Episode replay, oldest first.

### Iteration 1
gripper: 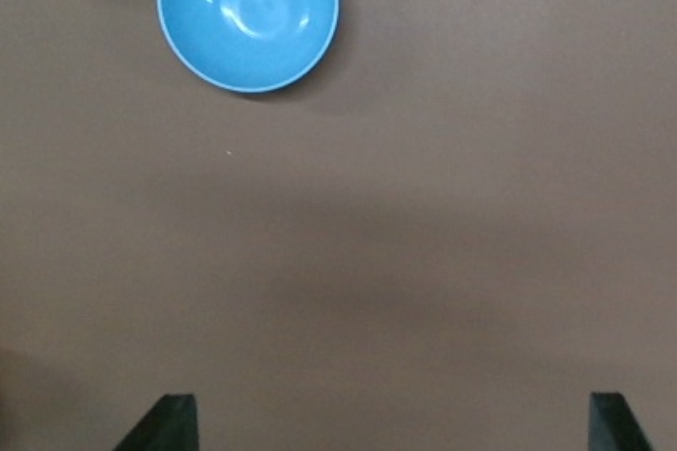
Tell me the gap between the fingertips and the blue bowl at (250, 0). 43.2cm

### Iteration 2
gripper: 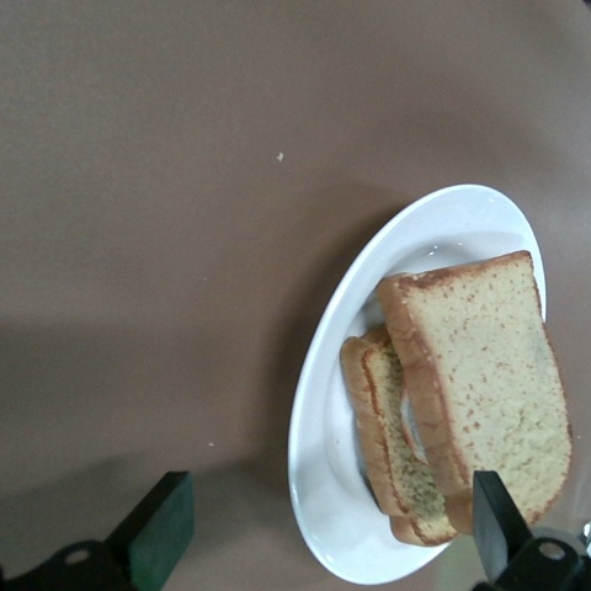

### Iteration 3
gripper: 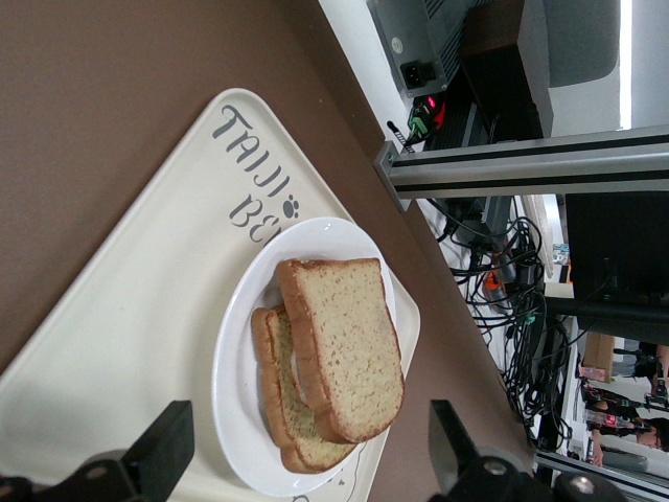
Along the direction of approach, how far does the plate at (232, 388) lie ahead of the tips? 12.6cm

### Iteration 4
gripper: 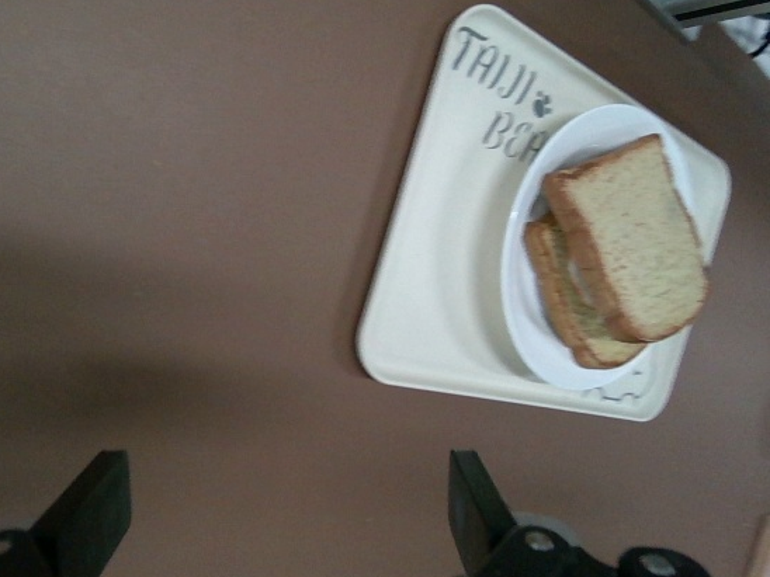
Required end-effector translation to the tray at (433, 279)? right by 8.6cm, up by 2.7cm and forward by 22.3cm
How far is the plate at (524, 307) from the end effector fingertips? 31.6cm
